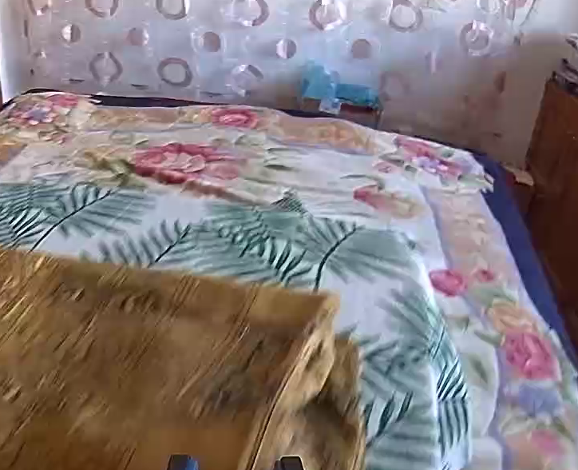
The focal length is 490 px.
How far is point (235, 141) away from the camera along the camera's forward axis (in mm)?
1266

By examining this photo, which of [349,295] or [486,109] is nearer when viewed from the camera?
[349,295]

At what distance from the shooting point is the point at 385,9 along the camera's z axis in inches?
72.00

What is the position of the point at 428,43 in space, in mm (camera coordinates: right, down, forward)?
(571, -800, 1858)

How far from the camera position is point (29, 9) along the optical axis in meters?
1.893

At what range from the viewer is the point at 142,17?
1919mm

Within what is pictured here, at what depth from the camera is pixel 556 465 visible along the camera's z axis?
1.757 feet

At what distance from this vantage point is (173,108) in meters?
1.426

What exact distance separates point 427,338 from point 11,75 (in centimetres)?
242.3

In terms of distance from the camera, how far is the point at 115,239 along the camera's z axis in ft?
1.213

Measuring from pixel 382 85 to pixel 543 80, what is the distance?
708 millimetres

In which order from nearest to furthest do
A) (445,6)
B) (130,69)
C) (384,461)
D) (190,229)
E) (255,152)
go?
(384,461) < (190,229) < (255,152) < (445,6) < (130,69)

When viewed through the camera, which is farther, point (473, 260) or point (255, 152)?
point (255, 152)

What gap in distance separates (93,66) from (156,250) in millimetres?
2006

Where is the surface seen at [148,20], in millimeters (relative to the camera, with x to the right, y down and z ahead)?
(-559, -949, 1922)

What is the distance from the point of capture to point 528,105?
6.276 feet

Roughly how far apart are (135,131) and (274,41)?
0.916 meters

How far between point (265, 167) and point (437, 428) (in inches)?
37.51

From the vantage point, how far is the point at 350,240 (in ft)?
1.329

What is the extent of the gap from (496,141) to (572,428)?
5.384ft

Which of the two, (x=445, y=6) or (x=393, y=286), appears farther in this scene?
(x=445, y=6)

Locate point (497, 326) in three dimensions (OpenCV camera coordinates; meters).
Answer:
(0.353, 0.137, 0.767)

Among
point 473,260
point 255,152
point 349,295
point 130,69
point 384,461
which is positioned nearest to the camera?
point 384,461
